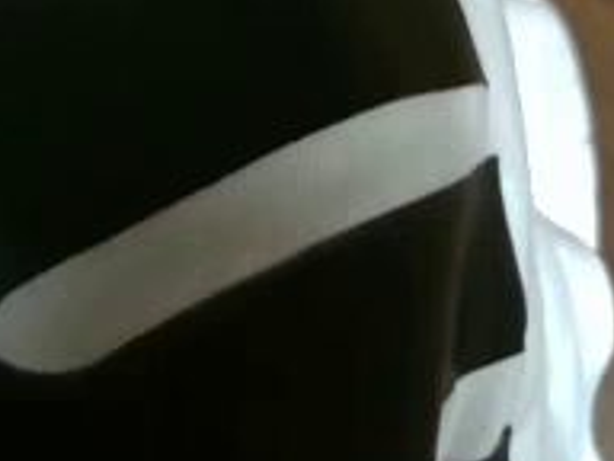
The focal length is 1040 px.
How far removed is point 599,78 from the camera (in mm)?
289

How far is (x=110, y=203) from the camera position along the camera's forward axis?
0.253 ft

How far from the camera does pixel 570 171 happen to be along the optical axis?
279 millimetres

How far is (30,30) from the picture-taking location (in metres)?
0.074

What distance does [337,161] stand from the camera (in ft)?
0.295

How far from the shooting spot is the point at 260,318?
8.4 cm

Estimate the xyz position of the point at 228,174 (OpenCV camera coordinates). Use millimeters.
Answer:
(-6, -5, 83)

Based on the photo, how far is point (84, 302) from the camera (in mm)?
76

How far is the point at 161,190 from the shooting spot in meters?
0.080

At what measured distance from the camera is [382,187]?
0.093 m

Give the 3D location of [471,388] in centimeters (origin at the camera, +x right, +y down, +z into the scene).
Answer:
(2.1, 1.9, 13.0)
